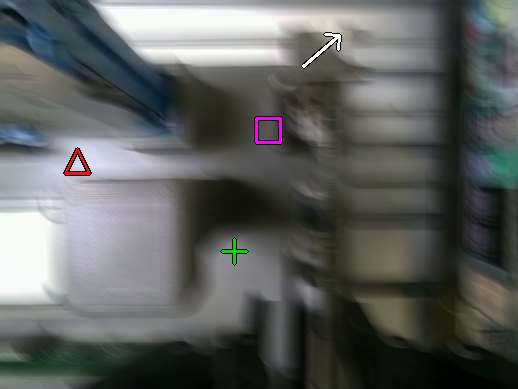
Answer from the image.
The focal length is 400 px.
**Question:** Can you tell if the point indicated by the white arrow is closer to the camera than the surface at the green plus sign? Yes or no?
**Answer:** Yes

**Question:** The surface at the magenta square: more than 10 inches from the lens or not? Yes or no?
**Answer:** No

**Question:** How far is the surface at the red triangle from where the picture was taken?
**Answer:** 8.9 inches or so.

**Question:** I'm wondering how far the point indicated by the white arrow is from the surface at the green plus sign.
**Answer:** Straight line: 5.9 inches.

